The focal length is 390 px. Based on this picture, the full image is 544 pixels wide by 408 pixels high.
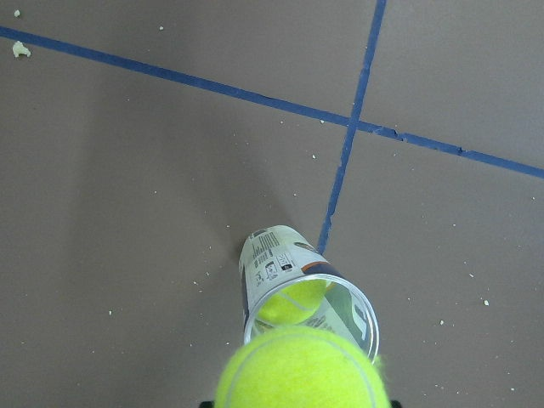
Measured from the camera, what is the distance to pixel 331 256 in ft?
1.424

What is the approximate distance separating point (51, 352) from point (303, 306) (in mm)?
289

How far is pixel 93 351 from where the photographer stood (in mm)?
420

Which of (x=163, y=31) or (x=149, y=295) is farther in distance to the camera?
(x=149, y=295)

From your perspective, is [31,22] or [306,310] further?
[31,22]

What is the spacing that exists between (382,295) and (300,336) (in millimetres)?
309

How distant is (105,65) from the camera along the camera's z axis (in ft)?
1.276

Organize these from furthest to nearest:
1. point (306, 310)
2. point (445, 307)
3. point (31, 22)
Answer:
point (445, 307) → point (31, 22) → point (306, 310)

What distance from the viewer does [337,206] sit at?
0.428m

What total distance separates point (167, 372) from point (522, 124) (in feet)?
1.573

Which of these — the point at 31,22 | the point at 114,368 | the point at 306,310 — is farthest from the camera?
the point at 114,368

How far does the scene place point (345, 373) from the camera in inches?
5.85

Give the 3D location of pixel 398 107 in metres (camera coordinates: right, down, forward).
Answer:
(0.135, -0.105, 0.423)

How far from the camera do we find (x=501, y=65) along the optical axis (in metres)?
0.429

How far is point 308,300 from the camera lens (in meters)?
0.309

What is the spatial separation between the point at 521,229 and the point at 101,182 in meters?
0.466

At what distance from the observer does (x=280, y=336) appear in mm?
163

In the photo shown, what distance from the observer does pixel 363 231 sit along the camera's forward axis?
43.4 cm

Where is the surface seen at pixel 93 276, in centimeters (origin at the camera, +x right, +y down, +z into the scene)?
(-18.6, 7.4, 41.1)

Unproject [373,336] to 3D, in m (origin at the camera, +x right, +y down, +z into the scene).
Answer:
(0.062, 0.080, 0.242)

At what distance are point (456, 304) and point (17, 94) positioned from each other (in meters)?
0.517

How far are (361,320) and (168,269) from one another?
23.6 cm

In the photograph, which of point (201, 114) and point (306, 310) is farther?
point (201, 114)
